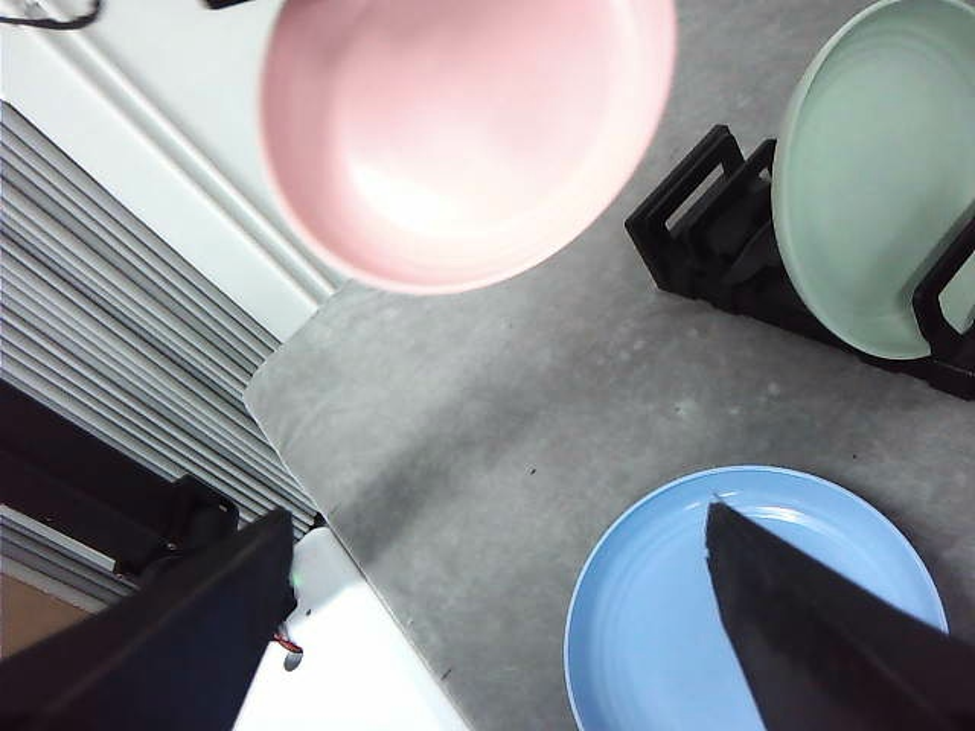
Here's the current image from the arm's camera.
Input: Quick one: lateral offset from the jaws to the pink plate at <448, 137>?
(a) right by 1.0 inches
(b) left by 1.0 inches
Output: (b)
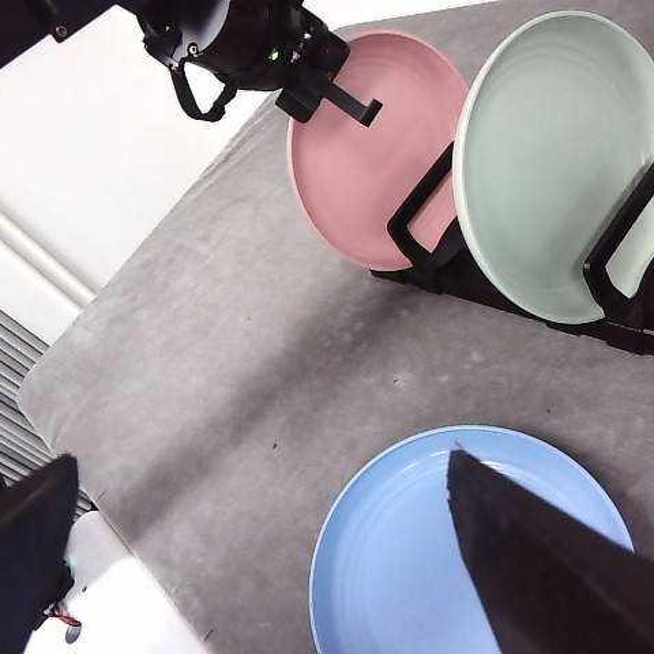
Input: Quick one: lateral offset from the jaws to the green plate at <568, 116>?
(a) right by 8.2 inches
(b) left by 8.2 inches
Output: (a)
